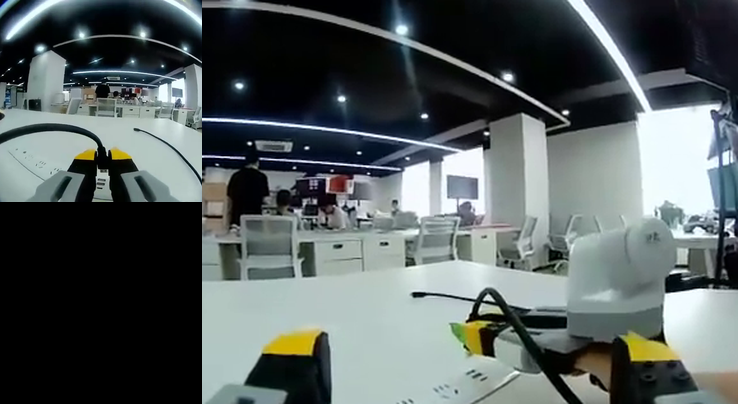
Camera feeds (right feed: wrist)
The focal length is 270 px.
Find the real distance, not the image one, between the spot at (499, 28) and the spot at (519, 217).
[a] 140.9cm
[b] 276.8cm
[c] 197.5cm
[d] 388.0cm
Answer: [b] 276.8cm
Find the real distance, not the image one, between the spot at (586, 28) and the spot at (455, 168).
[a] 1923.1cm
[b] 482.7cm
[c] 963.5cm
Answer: [b] 482.7cm
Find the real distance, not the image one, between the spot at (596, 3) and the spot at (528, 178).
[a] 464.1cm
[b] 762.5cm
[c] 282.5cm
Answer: [c] 282.5cm
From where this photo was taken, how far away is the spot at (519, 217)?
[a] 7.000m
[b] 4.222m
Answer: [b] 4.222m
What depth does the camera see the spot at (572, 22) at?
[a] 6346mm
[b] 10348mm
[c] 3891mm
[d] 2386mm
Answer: [d] 2386mm
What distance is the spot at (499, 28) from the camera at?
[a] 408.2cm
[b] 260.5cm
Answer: [b] 260.5cm
